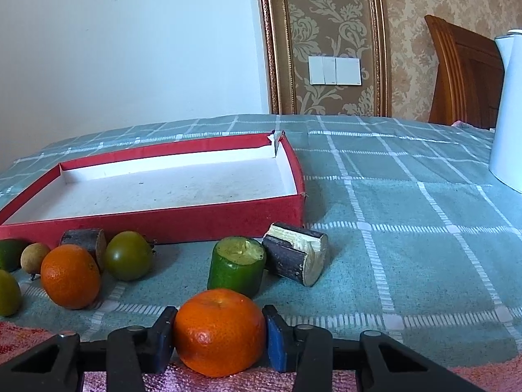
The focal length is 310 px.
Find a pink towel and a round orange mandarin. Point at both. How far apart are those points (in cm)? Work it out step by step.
Pink towel: pixel (263, 386), depth ≈ 12.2 cm
Round orange mandarin: pixel (219, 331), depth ≈ 11.5 cm
Offset across the image ≈ 3.4 cm
Depth offset = 12.2 − 11.5 = 0.7 cm
Total distance = √(offset across the image² + depth offset²) = √(3.4² + 0.7²) = 3.5 cm
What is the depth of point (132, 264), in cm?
20.4
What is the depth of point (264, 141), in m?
0.382
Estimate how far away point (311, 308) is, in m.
0.174
